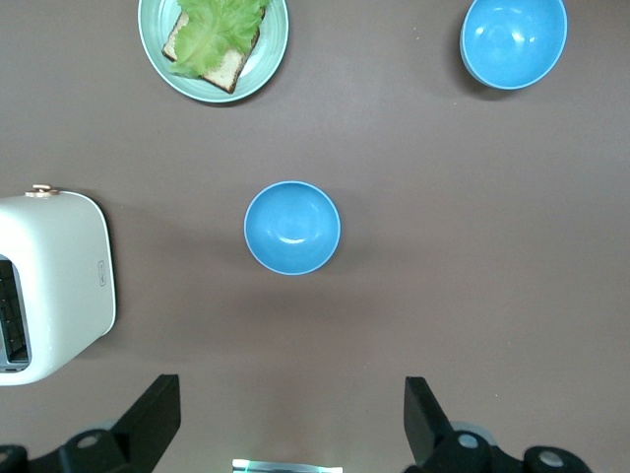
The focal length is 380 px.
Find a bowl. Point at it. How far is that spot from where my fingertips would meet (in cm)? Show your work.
Where the fingertips would meet: at (294, 385), depth ≈ 16.4 cm
Bowl: at (291, 219), depth ≈ 57.4 cm
Ahead = object depth - fingertip depth = 57.4 - 16.4 = 41.0 cm
Right of the fingertips ≈ -2.9 cm
Down from the fingertips ≈ -9.5 cm
Total distance = sqrt(ahead^2 + right^2 + down^2) = sqrt(41.0^2 + (-2.9)^2 + (-9.5)^2) = 42.2 cm
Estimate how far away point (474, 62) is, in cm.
52.4
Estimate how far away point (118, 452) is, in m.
0.104
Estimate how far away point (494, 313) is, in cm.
62.2
